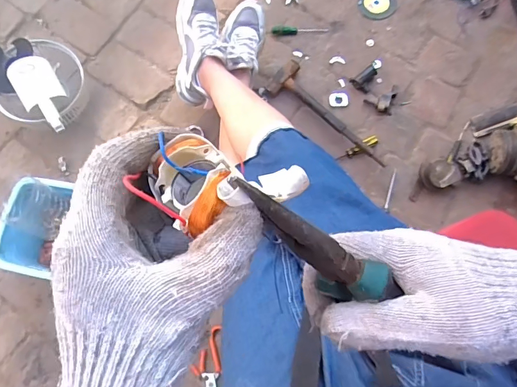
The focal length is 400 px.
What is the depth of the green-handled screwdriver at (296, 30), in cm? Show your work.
Edge pixels: (270, 30), (329, 30)
Real span across the line of sight ≈ 15.7 cm
Apparent span = 329 - 270 = 59 px
Depth = focal length × real span / apparent span = 400 × 15.7 / 59 = 106.4 cm
